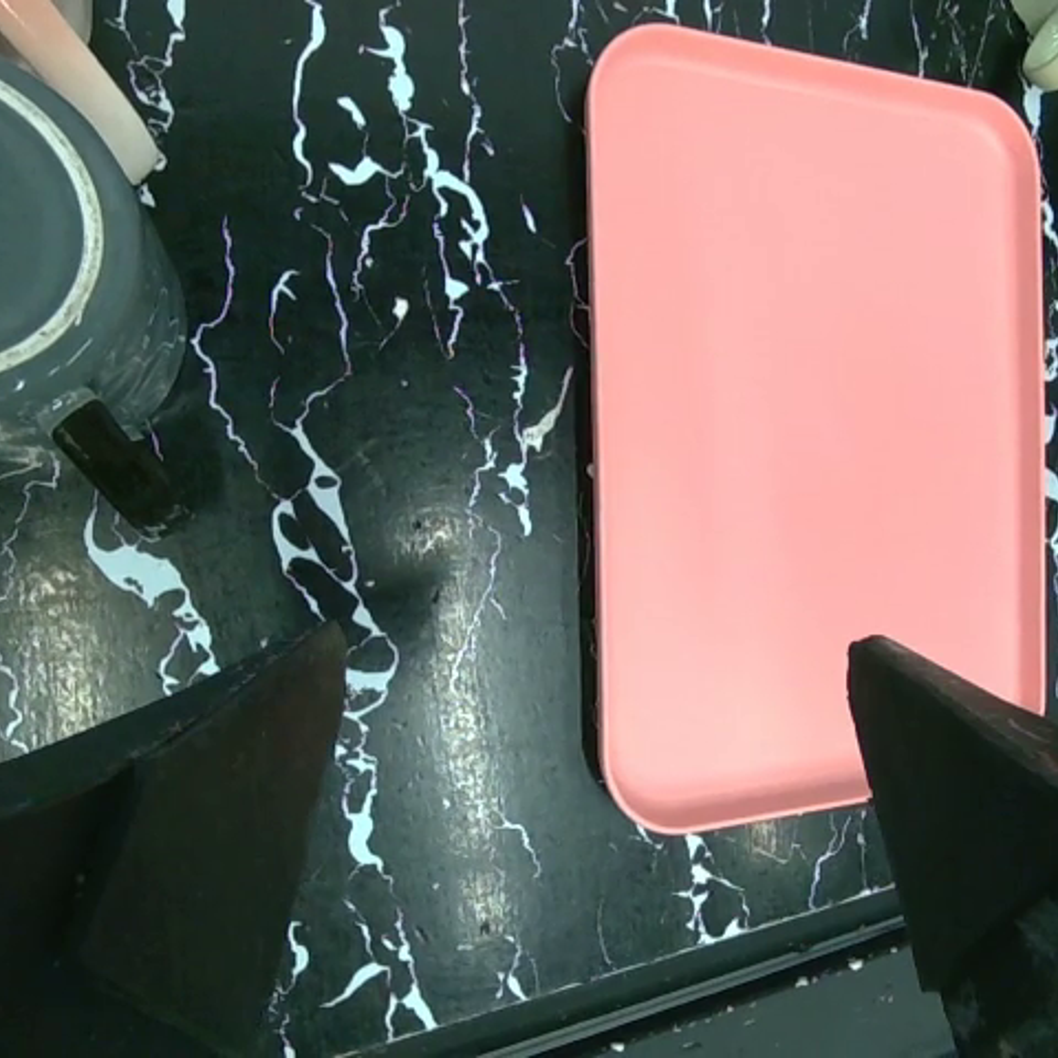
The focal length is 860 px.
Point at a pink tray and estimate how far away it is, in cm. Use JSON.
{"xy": [816, 225], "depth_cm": 35.9}
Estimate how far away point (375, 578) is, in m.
0.297
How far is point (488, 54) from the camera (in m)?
0.309
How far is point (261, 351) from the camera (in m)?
0.282
